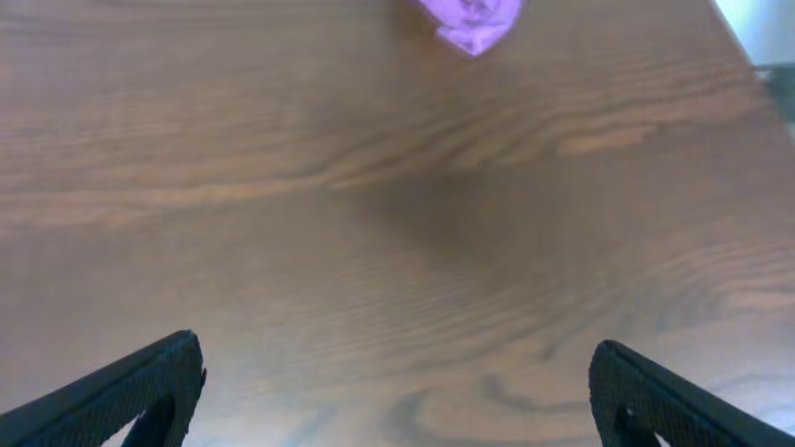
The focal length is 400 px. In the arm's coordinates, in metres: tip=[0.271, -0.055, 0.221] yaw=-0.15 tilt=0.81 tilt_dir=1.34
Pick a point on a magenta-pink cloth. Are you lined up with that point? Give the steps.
Magenta-pink cloth: pixel (476, 20)
Where the gripper would land, going straight down: (371, 379)
Offset right in the image ≈ 0.096 m
Offset up in the image ≈ 0.336 m
Image right, in the arm's axes = (cos(yaw), sin(yaw)) = (cos(-0.15), sin(-0.15)) = (0.989, -0.149)
Image up, in the arm's axes = (-sin(yaw), cos(yaw)) = (0.149, 0.989)
Move = offset right × image right + offset up × image up = 0.096 × (0.989, -0.149) + 0.336 × (0.149, 0.989) = (0.145, 0.318) m
Target = tip + move = (0.271, -0.055) + (0.145, 0.318) = (0.416, 0.263) m
Length of the move = √(0.145² + 0.318²) = 0.349 m
Lined up (within 0.02 m)? 0.349 ≥ 0.02, so no
